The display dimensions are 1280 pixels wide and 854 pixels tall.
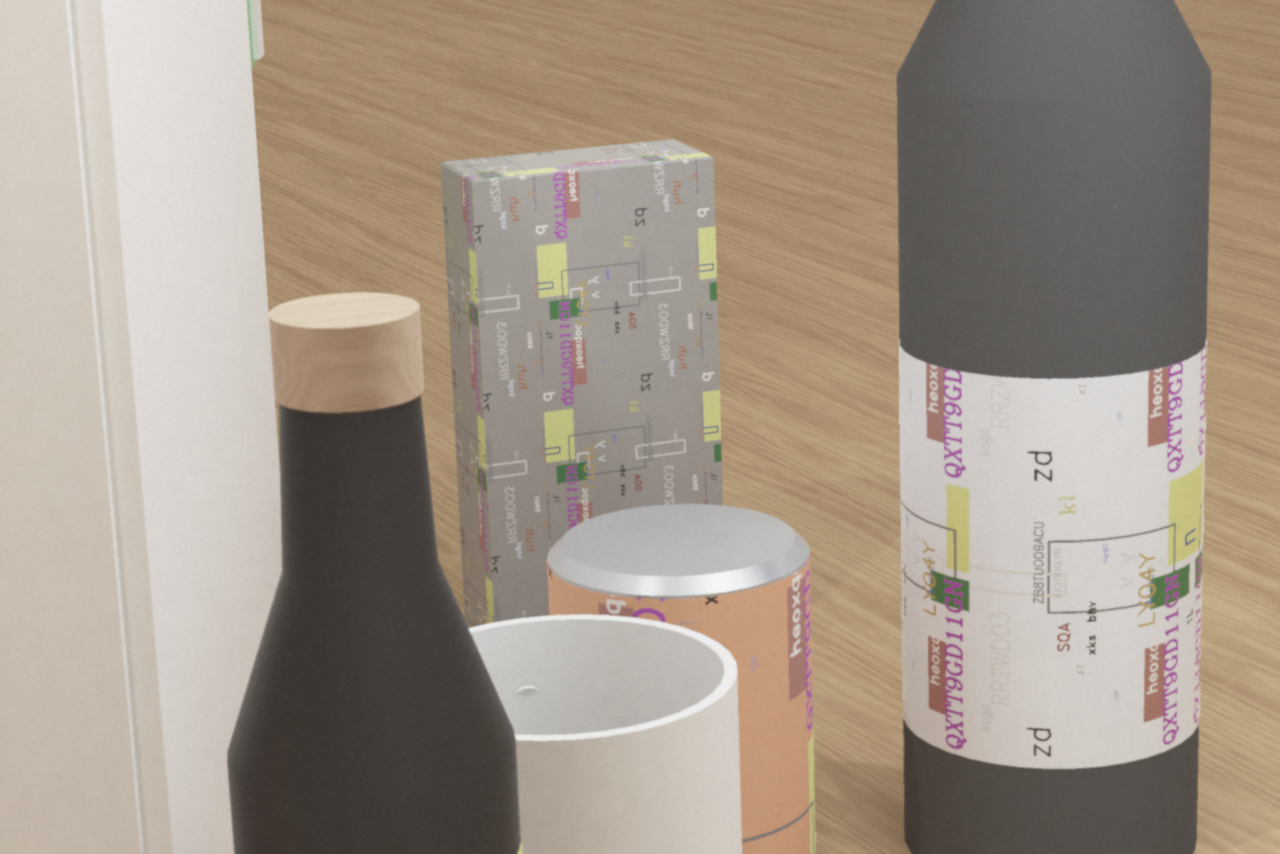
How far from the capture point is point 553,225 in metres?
0.971

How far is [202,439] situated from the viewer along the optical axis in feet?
2.661

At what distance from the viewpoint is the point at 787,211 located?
1797 millimetres

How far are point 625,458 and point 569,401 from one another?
30 mm

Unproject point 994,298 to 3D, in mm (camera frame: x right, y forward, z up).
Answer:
(97, 804, 35)

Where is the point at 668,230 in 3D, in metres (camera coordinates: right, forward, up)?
(0.010, 0.986, 0.066)

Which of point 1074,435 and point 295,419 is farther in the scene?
point 1074,435

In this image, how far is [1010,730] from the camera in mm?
836

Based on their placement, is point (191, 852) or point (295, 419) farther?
point (191, 852)

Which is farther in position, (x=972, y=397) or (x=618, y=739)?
(x=972, y=397)

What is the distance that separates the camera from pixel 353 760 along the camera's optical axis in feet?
1.905

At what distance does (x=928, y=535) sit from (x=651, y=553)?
0.275ft

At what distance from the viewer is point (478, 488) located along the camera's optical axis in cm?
99.7

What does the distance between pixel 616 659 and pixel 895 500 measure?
476 millimetres

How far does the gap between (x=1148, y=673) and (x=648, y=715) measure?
162 millimetres

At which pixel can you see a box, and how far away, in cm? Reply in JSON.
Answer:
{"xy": [577, 351], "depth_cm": 98.5}

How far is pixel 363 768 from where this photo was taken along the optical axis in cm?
58.0

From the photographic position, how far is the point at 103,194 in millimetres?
709
